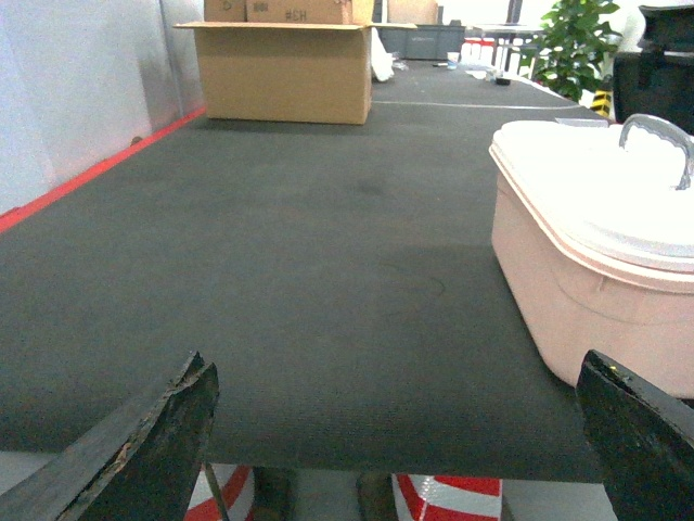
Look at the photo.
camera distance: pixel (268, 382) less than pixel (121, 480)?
no
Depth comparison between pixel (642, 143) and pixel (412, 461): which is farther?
pixel (642, 143)
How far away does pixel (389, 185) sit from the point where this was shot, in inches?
32.1
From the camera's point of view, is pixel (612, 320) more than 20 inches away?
no
